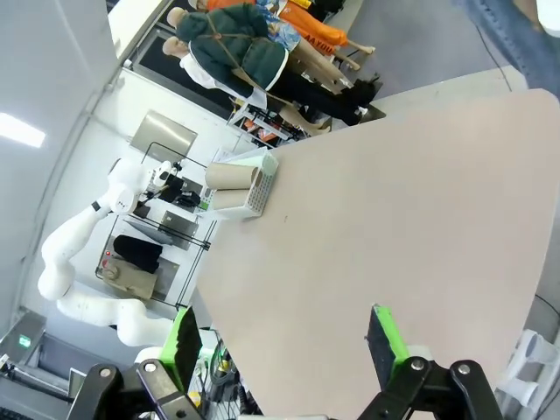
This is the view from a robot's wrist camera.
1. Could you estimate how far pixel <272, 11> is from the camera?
That's 213 cm.
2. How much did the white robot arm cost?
The photo can't tell.
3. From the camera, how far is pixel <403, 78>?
Its depth is about 211 cm.
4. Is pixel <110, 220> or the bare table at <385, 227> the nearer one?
The bare table at <385, 227> is closer.
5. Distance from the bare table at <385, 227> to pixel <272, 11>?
Best guess: 237 cm.
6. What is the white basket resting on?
The white basket is resting on the edge of the table.
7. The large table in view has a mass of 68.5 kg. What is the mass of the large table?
The large table has a mass of 68.5 kg.
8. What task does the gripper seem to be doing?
No clear task is under way, as the gripper is open and holding nothing above the table.
